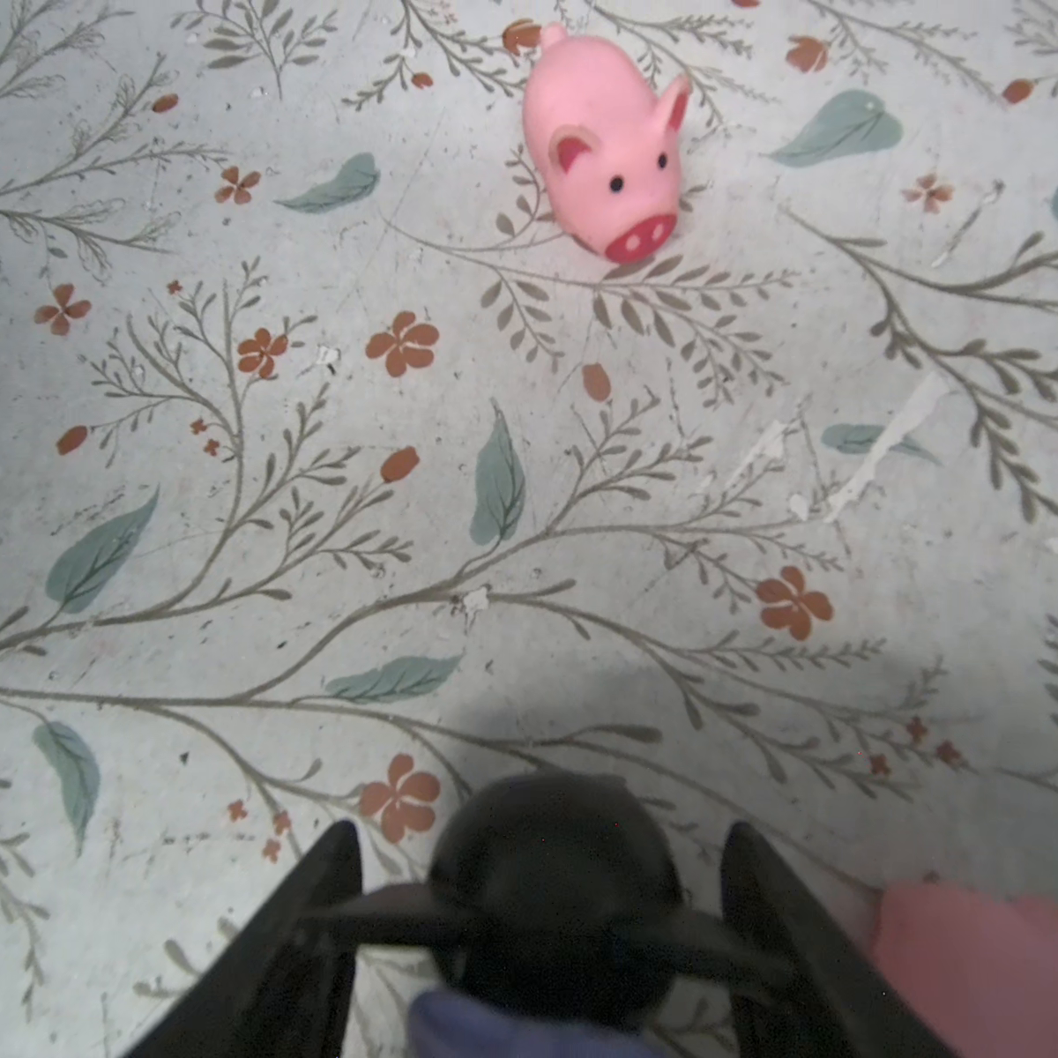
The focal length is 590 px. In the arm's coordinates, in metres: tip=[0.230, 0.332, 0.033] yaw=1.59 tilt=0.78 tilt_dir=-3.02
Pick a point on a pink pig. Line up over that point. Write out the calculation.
Pink pig: pixel (599, 122)
Spot straight below the gripper: (535, 854)
Offset right in the image ≈ 0.016 m
Offset up in the image ≈ 0.132 m
Image right, in the arm's axes = (cos(yaw), sin(yaw)) = (cos(1.59), sin(1.59)) = (-0.019, 1.000)
Image up, in the arm's axes = (-sin(yaw), cos(yaw)) = (-1.000, -0.019)
Move = offset right × image right + offset up × image up = 0.016 × (-0.019, 1.000) + 0.132 × (-1.000, -0.019) = (-0.132, 0.013) m
Goal = tip + move = (0.230, 0.332) + (-0.132, 0.013) = (0.098, 0.345) m
Length of the move = √((-0.132)² + 0.013²) = 0.133 m
Lined up to begin with (within 0.02 m)? 0.133 ≥ 0.02, so no
